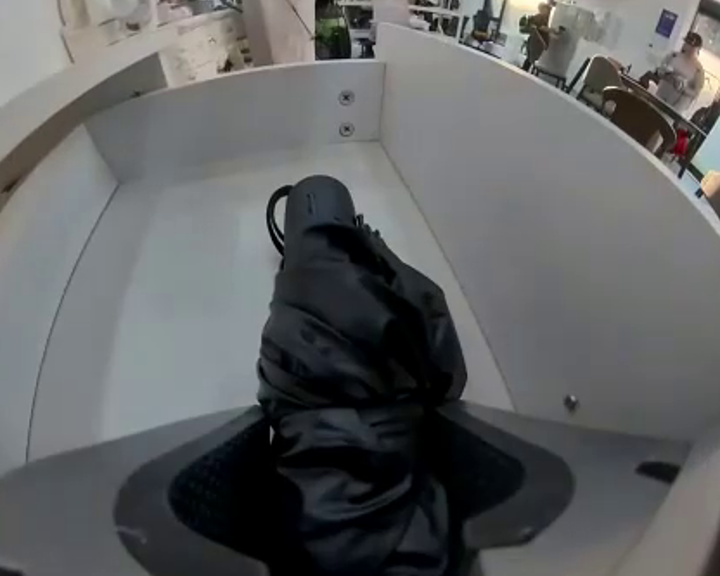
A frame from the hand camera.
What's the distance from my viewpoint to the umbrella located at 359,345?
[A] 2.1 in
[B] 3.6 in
B
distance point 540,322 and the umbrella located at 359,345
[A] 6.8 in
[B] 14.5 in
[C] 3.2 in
C
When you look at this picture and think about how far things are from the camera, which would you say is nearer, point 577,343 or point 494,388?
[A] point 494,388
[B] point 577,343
B
